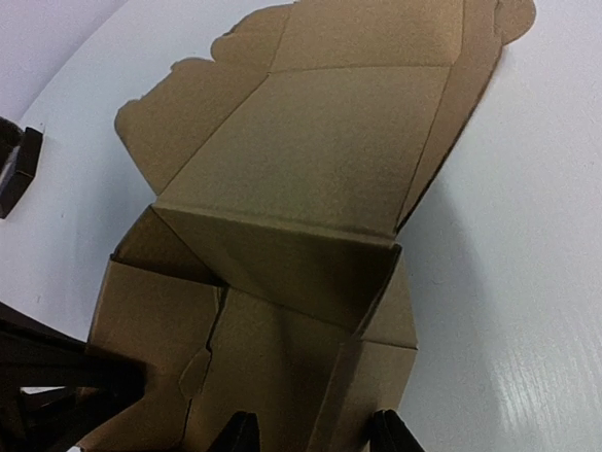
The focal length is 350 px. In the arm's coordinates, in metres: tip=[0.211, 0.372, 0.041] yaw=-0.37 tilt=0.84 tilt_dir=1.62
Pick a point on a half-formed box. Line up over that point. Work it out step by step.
Half-formed box: at (305, 144)
Going straight down, the gripper lands at: (364, 403)
Gap right in the image ≈ -0.003 m
Gap up in the image ≈ 0.092 m
Image right, in the arm's axes = (cos(yaw), sin(yaw)) = (cos(-0.37), sin(-0.37)) = (0.932, -0.362)
Image up, in the arm's axes = (-sin(yaw), cos(yaw)) = (0.362, 0.932)
Move = gap right * image right + gap up * image up = -0.003 * (0.932, -0.362) + 0.092 * (0.362, 0.932) = (0.031, 0.087) m
Goal = tip + move = (0.211, 0.372) + (0.031, 0.087) = (0.242, 0.459) m
Distance to move = sqrt(0.031^2 + 0.087^2) = 0.092 m
Already lined up (within 0.02 m)? 0.092 >= 0.02, so no
